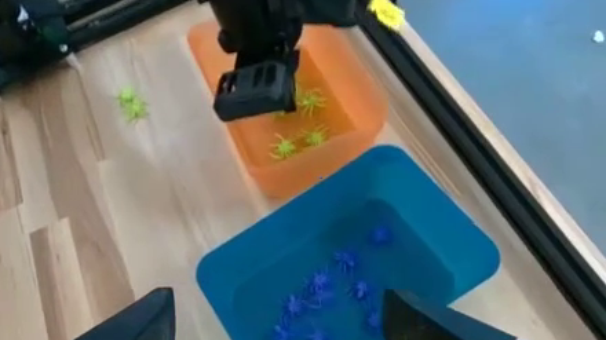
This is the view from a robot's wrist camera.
**is the teal bin at pixel 398,256 more right than the gripper fingers
Answer yes or no.**
yes

**In this picture, how far from the camera is the teal bin at pixel 398,256 in millimeters? Roughly is fine. Number only.**
370

